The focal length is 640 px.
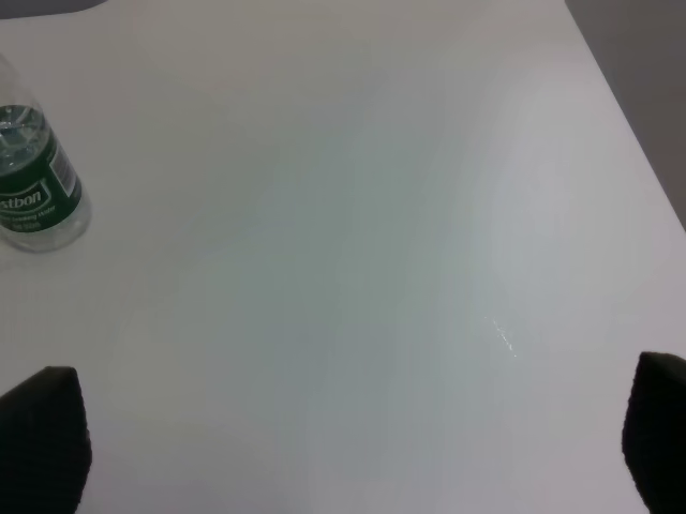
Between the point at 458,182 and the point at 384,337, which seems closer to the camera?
the point at 384,337

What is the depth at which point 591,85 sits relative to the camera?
1.744 ft

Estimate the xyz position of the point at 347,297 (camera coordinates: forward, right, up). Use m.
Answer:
(0.408, 0.005, -0.023)

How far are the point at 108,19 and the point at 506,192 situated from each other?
0.378 meters

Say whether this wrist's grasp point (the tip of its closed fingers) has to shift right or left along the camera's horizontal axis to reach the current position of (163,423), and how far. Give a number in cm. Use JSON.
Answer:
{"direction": "left", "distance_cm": 10.2}

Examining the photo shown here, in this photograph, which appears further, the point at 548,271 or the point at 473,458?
the point at 548,271

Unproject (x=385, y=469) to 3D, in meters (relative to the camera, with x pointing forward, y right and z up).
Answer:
(0.344, 0.024, -0.111)

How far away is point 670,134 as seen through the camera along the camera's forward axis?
0.734 meters

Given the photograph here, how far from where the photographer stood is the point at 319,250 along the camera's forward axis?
0.430m

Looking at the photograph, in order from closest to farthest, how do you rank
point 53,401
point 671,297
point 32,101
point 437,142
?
1. point 53,401
2. point 32,101
3. point 671,297
4. point 437,142

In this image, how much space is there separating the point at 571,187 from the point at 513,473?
0.217 m

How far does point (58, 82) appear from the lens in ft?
1.704

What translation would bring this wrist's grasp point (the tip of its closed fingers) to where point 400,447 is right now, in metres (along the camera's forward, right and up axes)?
(0.231, 0.028, -0.070)

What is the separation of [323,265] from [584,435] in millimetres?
184

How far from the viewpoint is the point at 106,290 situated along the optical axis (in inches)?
15.97

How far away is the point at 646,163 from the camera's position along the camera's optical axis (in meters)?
0.480

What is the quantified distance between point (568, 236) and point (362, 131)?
0.170 metres

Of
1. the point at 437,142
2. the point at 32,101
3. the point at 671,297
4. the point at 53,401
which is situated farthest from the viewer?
the point at 437,142

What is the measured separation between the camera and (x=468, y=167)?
47.6 centimetres

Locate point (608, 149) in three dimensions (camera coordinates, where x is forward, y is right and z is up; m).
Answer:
(0.487, 0.200, 0.084)

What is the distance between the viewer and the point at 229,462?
0.346 meters

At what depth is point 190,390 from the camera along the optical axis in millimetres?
369

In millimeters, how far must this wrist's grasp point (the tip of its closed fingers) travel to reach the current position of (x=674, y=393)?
52

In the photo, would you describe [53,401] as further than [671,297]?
No

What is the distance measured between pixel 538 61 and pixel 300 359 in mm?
340

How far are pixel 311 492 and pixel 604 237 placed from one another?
256 mm

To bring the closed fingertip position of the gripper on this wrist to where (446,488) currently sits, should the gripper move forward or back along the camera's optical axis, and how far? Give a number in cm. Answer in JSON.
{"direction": "forward", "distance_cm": 21.8}
